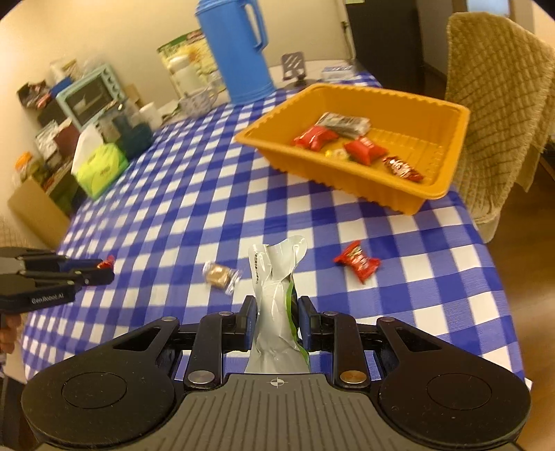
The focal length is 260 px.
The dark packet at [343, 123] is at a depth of 368 millimetres.
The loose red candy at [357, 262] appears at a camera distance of 226 millimetres.
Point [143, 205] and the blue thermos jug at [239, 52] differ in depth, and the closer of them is point [143, 205].
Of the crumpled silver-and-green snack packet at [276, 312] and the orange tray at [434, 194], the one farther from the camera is the orange tray.
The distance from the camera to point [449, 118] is 276 millimetres.
